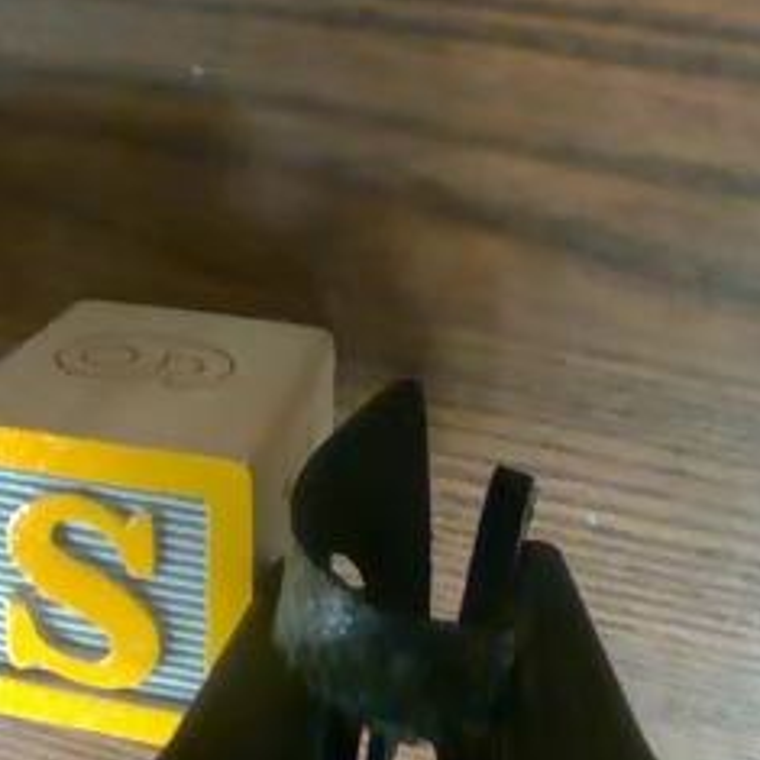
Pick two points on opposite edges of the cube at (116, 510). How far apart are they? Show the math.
Physical span ≈ 4.0 cm
Endpoints: (85, 729), (145, 310)
Span in pixels = √((145 - 85)² + (729 - 310)²) = 423 px
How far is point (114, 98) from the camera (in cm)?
11.3
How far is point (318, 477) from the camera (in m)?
0.09
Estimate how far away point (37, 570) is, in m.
0.09
